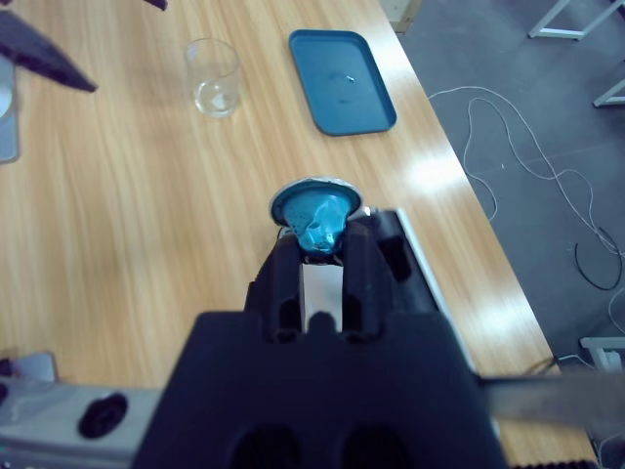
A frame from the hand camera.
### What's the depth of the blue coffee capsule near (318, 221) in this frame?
About 10.4 cm.

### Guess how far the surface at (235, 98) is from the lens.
About 46.8 cm.

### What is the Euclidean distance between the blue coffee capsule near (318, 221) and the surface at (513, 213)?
About 185.2 cm.

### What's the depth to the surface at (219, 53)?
About 44.9 cm.

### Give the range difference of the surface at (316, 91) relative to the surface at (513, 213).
About -106.8 cm.

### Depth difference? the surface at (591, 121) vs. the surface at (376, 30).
About 146.9 cm.

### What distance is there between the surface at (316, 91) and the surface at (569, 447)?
About 74.6 cm.

